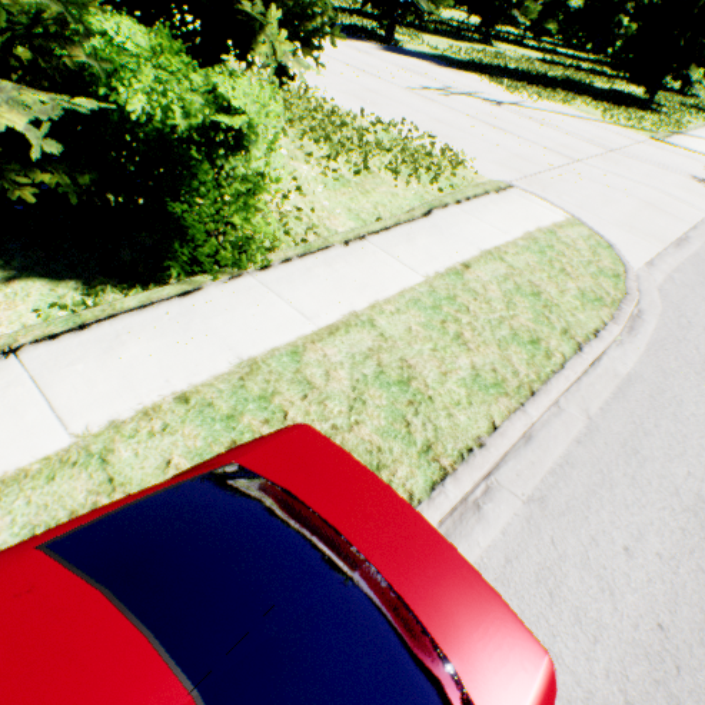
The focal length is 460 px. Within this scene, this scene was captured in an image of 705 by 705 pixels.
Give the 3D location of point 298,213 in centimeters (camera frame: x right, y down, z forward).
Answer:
(-76, -198, 667)

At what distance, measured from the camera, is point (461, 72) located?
1807cm

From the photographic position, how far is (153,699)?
111 centimetres

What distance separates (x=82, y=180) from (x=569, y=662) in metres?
5.40

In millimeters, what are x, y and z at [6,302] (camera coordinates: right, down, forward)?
(-3134, -449, 4410)

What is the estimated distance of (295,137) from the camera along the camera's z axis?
9057 mm

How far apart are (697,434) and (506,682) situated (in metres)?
4.11

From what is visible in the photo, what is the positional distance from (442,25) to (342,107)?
25.2 metres

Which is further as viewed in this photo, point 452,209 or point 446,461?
point 452,209

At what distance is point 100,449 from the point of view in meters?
3.27

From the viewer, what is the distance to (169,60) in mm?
4900

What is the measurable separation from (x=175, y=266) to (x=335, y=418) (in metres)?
2.45

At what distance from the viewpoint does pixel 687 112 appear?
21.1 metres

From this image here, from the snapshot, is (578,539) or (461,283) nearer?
(578,539)

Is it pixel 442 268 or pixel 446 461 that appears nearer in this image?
pixel 446 461

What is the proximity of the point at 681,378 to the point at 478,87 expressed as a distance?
583 inches

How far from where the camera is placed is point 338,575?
1.67 metres

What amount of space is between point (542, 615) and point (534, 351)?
2742mm

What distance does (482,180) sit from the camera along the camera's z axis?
9.02m

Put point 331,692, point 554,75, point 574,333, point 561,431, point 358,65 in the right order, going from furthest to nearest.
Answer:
point 554,75 > point 358,65 > point 574,333 > point 561,431 > point 331,692

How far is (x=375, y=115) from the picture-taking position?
11.3 metres

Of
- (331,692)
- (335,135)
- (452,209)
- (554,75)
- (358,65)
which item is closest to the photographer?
(331,692)

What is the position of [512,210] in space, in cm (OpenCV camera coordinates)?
(279, -245, 782)
